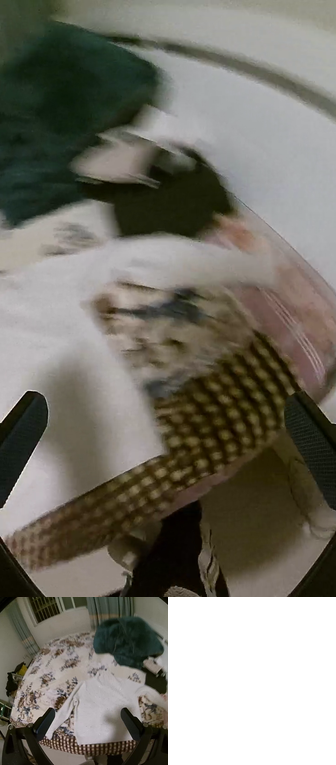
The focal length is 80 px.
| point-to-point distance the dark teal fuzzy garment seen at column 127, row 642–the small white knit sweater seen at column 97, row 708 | 77 cm |
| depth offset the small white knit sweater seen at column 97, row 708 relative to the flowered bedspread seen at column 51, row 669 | -32 cm |
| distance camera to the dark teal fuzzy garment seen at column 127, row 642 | 72 cm |
